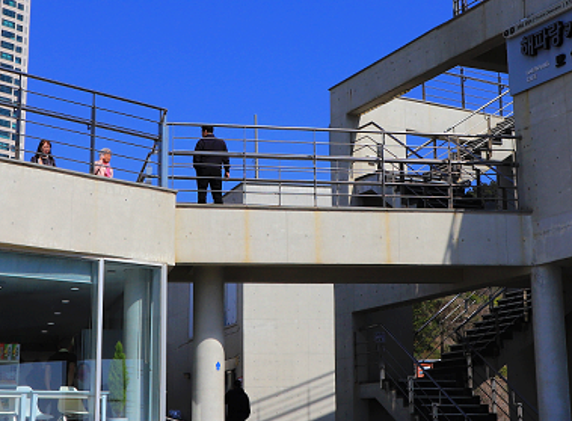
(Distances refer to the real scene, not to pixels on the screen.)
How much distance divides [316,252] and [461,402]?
20.3 feet

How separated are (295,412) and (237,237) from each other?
14.9 metres

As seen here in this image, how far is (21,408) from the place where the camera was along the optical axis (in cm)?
1495

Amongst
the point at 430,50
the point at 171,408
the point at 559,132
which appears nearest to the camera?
the point at 559,132

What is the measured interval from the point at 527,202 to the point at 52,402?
9.05 metres

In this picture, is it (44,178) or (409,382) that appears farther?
(409,382)

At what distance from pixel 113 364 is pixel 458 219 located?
6.61m

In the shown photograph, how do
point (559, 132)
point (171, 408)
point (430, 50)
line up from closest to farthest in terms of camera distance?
point (559, 132) < point (430, 50) < point (171, 408)

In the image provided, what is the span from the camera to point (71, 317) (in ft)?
51.5

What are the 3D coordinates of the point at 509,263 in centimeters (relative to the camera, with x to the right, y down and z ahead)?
(402, 94, 1838)

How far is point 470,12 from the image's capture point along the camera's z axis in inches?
796

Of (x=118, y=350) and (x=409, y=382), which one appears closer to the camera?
(x=118, y=350)

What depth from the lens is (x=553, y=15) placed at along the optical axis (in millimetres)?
17965

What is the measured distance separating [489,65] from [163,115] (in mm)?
8057

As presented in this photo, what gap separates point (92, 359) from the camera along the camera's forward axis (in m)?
15.7

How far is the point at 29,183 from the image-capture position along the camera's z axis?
15.2m

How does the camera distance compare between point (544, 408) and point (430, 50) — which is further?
point (430, 50)

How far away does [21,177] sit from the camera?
595 inches

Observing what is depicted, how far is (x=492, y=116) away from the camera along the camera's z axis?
26.9 metres

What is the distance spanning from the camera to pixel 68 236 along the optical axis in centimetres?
1554

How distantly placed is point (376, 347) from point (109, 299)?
9023 mm

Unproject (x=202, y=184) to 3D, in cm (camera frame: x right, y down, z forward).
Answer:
(-148, -46, 1828)

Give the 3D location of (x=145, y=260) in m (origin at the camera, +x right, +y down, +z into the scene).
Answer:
(-2.26, 0.79, 16.61)
